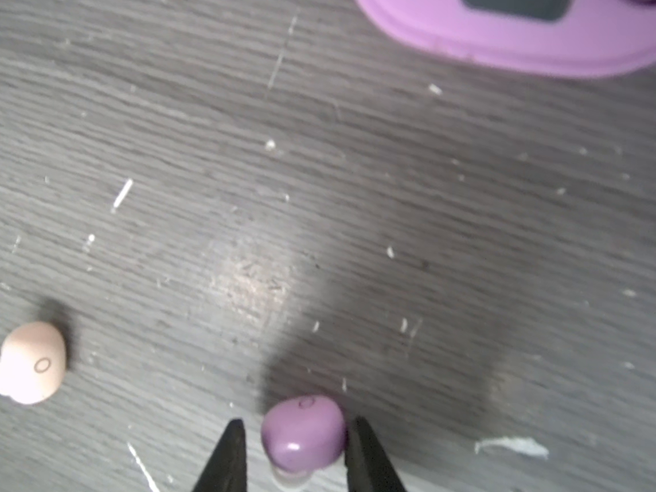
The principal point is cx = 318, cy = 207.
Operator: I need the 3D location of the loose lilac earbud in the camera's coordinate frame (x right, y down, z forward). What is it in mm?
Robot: 1, 47, 90
